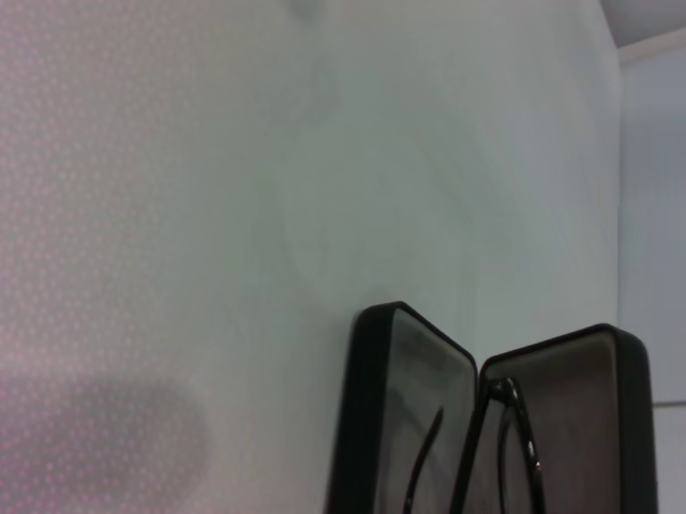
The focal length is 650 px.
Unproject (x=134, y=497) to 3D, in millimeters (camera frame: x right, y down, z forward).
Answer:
(-42, 46, 127)

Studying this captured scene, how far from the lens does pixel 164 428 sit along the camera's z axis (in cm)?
13.5

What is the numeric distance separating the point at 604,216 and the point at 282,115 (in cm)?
41.0

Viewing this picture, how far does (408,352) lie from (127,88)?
114mm

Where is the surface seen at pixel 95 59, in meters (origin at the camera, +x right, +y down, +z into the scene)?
(-0.051, -0.040, 0.132)

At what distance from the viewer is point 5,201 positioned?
0.11 meters

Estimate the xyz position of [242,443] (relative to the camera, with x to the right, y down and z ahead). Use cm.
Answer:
(-2.5, 4.4, 15.4)

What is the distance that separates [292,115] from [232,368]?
75 millimetres

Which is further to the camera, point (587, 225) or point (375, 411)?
point (587, 225)

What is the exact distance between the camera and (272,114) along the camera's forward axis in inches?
7.01

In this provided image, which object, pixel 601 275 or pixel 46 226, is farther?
pixel 601 275

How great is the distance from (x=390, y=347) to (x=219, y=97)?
0.285 feet

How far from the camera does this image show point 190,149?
15.0 centimetres

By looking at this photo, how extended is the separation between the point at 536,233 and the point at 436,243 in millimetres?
135

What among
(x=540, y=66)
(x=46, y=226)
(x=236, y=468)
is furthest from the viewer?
(x=540, y=66)

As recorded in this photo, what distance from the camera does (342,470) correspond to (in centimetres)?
18.1

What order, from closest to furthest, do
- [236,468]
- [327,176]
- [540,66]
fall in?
[236,468] → [327,176] → [540,66]

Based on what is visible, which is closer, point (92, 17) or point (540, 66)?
point (92, 17)

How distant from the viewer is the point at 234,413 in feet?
0.50

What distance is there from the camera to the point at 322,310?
0.19 meters

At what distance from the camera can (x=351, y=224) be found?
205mm

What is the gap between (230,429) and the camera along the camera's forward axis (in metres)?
0.15

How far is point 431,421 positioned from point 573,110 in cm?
34.7
